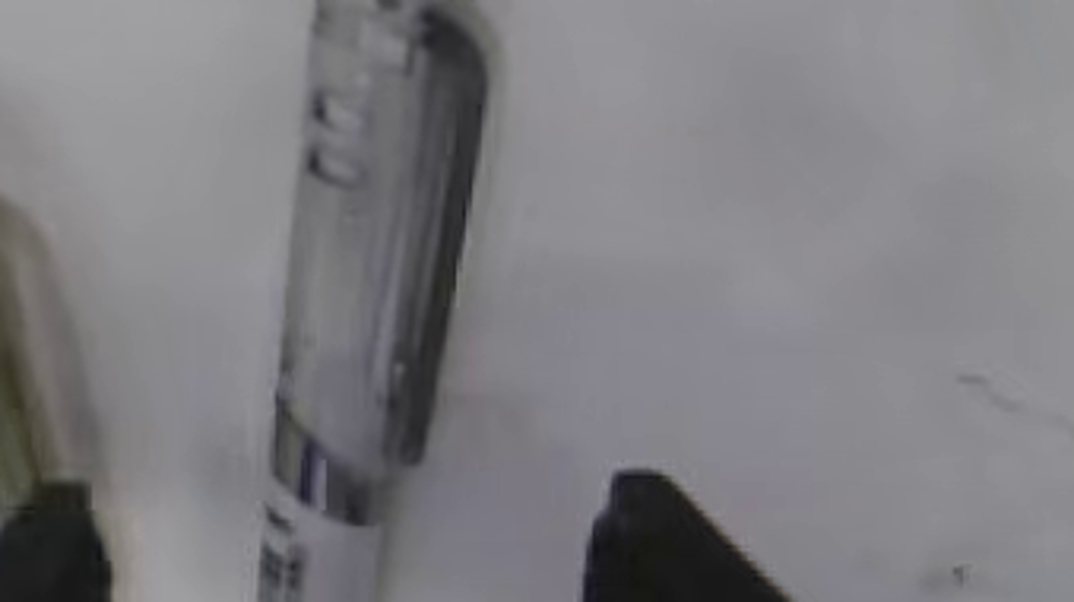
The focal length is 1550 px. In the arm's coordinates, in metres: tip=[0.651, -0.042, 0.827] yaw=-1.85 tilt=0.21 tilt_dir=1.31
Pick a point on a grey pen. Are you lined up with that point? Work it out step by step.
Grey pen: pixel (353, 543)
Spot straight below the gripper: (385, 367)
Offset right in the image ≈ -0.002 m
Offset up in the image ≈ -0.018 m
Image right, in the arm's axes = (cos(yaw), sin(yaw)) = (cos(-1.85), sin(-1.85)) = (-0.276, -0.961)
Image up, in the arm's axes = (-sin(yaw), cos(yaw)) = (0.961, -0.276)
Move = offset right · image right + offset up · image up = -0.002 · (-0.276, -0.961) + (-0.018) · (0.961, -0.276) = (-0.017, 0.007) m
Target = tip + move = (0.651, -0.042) + (-0.017, 0.007) = (0.634, -0.035) m
Length of the move = √((-0.017)² + 0.007²) = 0.018 m
Lined up (within 0.02 m)? 0.018 < 0.02, so yes
